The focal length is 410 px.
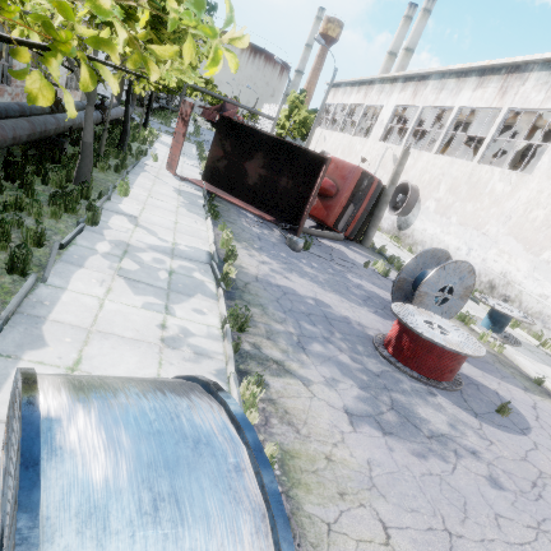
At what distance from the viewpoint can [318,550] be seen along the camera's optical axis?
3.60 m

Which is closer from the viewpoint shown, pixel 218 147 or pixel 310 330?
pixel 310 330

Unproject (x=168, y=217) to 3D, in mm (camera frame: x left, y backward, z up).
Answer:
(3232, -12358, 1683)

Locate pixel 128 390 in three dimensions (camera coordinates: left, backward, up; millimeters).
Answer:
(662, -1737, -519)

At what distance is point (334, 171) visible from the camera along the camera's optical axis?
19.1 m

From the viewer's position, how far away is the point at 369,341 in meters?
9.18

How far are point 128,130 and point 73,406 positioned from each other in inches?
741

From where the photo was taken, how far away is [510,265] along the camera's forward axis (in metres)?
18.0

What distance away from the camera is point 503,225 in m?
19.1

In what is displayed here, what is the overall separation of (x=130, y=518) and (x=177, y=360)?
15.0 ft

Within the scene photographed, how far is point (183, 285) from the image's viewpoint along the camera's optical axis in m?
8.14

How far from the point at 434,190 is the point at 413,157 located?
13.6 feet

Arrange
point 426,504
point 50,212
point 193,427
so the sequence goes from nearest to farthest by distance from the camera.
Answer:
1. point 193,427
2. point 426,504
3. point 50,212

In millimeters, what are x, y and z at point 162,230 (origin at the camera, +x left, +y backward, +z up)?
(3053, -10973, 1164)

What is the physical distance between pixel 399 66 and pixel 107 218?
85768 millimetres

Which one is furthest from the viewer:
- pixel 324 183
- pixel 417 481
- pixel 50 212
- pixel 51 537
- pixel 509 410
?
pixel 324 183

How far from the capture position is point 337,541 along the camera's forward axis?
150 inches

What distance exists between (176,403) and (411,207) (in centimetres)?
2606

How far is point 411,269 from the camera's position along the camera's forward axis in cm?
1167

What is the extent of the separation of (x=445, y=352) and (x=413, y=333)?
693mm

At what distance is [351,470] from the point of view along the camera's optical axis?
488 cm

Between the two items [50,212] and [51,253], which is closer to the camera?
[51,253]

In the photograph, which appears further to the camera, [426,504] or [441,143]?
[441,143]
